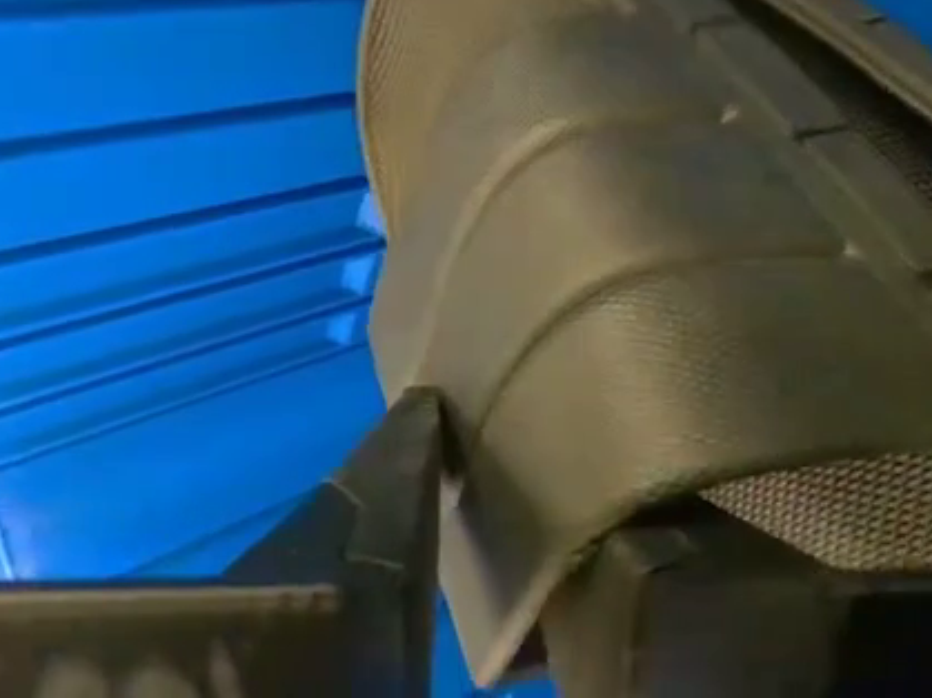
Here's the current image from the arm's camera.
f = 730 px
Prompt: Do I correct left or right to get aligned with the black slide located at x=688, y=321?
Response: Right

